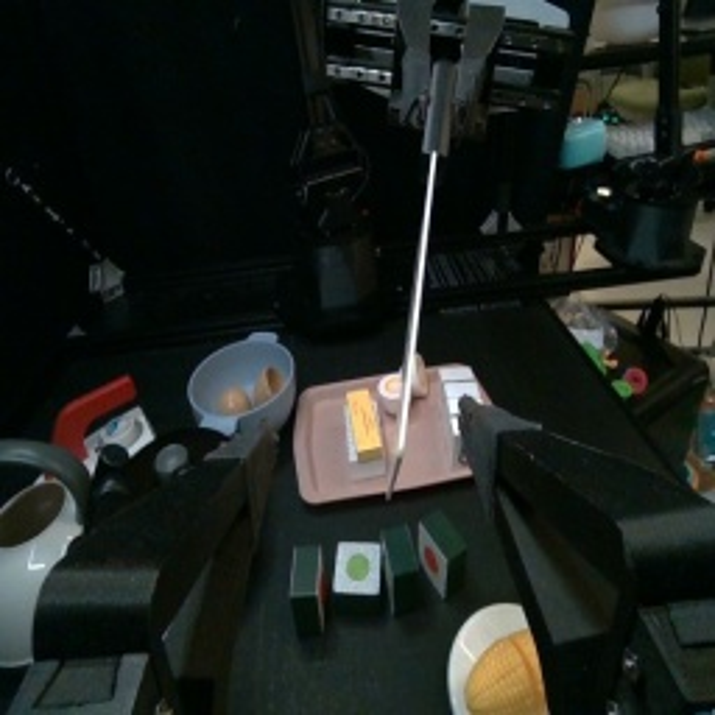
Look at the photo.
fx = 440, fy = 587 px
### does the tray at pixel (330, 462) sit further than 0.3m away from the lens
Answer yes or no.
yes

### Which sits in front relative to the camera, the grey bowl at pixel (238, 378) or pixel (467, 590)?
pixel (467, 590)

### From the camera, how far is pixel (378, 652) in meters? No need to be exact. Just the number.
0.34

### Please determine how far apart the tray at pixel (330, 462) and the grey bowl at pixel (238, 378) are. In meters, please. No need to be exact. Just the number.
0.17

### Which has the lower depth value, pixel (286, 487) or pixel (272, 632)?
pixel (272, 632)

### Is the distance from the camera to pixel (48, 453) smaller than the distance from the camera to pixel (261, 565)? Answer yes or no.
yes

